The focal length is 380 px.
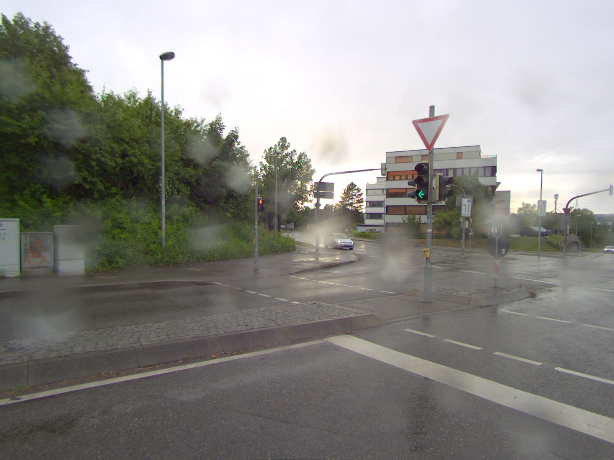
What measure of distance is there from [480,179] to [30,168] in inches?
2662

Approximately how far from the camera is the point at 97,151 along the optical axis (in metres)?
14.3

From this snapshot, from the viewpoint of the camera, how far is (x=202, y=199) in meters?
23.3

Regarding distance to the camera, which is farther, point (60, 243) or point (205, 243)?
point (205, 243)

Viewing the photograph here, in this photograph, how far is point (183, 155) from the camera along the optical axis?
20.8m

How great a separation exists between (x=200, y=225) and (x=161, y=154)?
12.6 feet

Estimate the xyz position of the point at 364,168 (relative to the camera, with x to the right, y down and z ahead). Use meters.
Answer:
(4.55, -4.76, 30.55)

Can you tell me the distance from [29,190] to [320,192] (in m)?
20.1

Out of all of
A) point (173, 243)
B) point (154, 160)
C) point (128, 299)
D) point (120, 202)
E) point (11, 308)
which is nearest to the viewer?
point (11, 308)

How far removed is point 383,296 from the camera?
897 cm

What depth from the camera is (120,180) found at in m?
17.4

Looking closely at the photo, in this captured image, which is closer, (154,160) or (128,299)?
(128,299)

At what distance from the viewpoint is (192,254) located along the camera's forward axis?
16138 millimetres

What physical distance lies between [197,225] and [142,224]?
359 centimetres

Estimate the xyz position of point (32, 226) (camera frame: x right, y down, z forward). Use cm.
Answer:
(-907, -11, 1204)

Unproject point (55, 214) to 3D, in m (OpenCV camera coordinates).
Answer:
(-9.13, -0.52, 13.26)

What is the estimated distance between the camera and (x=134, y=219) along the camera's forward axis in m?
15.8

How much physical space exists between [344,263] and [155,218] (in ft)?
29.9

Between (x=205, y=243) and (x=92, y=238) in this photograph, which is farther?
(x=205, y=243)

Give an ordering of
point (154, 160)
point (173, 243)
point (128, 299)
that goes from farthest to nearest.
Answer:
point (154, 160), point (173, 243), point (128, 299)

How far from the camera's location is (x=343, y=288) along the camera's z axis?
33.5ft

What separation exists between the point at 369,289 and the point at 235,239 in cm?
1166

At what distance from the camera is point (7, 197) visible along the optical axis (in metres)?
13.0
